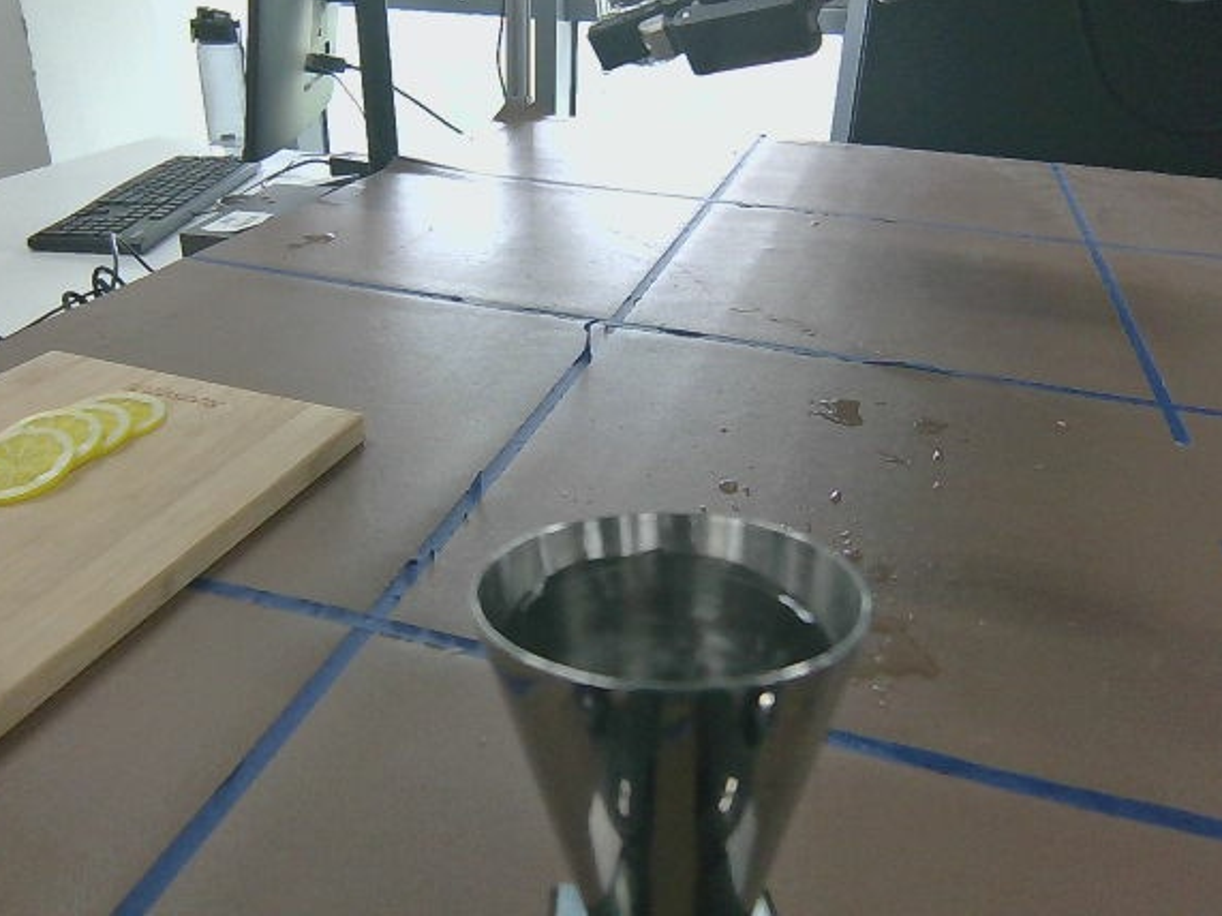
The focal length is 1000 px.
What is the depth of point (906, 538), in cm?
52.9
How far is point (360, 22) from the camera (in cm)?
124.8
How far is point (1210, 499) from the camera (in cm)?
57.6
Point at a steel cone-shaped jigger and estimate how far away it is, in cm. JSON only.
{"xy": [670, 653], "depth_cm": 14.5}
